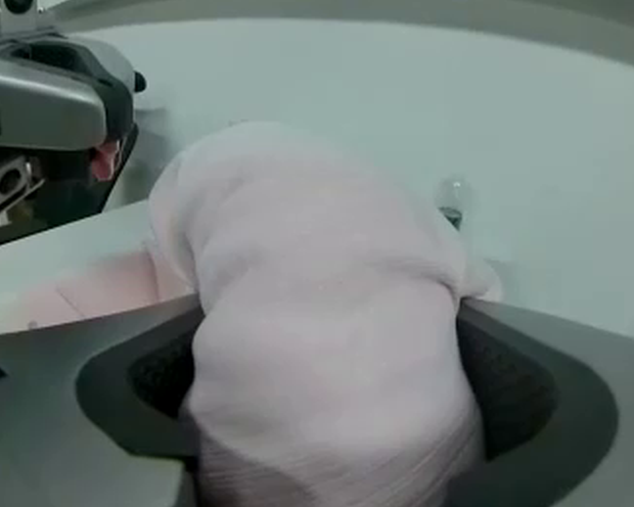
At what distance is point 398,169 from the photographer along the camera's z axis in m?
0.727

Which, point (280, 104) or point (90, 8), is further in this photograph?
point (90, 8)

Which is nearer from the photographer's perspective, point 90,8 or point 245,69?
point 245,69

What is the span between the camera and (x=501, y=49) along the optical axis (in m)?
0.487

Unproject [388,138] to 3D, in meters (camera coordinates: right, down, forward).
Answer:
(0.184, -0.289, 0.701)

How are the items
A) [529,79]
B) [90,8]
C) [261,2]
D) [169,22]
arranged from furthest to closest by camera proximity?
[90,8], [169,22], [261,2], [529,79]

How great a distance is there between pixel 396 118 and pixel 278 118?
0.359 m

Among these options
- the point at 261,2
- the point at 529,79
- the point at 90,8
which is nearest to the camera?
the point at 529,79

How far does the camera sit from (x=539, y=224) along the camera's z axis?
62.6cm

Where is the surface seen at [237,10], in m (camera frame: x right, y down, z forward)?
(-0.275, -0.750, 0.721)

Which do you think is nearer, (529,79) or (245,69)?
(529,79)

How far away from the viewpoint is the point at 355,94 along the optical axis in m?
0.689

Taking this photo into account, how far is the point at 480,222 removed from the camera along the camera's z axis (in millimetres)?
692

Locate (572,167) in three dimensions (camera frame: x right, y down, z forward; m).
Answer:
(0.596, -0.161, 0.533)

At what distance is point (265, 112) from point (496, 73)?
66.2 centimetres

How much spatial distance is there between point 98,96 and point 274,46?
839 mm

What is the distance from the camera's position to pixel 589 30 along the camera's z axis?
0.374 metres

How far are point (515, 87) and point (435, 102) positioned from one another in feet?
0.644

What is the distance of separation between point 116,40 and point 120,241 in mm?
1149

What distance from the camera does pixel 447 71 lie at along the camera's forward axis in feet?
1.855

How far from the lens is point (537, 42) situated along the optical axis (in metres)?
0.444

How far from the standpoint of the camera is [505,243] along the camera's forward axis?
2.247 feet

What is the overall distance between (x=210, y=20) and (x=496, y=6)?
0.901 m
